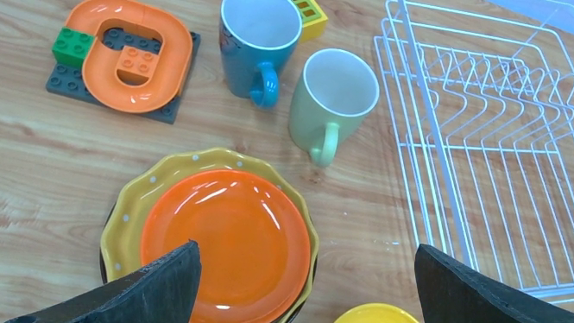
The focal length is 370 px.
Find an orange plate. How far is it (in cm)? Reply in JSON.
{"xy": [223, 209], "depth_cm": 35.4}
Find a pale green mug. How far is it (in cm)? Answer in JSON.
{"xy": [337, 89], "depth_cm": 41.0}
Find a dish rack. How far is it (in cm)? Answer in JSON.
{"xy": [518, 174], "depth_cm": 54.4}
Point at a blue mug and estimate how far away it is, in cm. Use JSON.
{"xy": [259, 20], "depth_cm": 38.2}
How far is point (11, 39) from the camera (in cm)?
39.1
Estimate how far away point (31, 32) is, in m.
0.400
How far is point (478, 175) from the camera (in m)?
0.521
